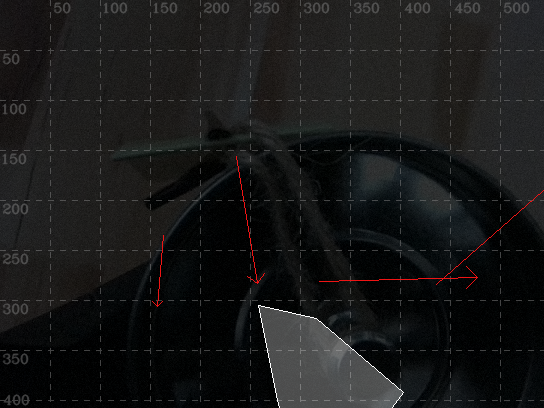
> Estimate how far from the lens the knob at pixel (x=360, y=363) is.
roughly 2.4 inches
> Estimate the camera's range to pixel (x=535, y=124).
roughly 8.1 inches
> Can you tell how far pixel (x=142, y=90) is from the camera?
roughly 6.6 inches
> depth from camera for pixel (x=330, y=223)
roughly 2.8 inches
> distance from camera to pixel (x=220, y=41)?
roughly 7.0 inches
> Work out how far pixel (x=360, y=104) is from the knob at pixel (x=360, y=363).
roughly 5.9 inches
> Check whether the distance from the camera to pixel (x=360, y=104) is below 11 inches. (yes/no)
yes
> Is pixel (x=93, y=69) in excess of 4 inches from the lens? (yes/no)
yes
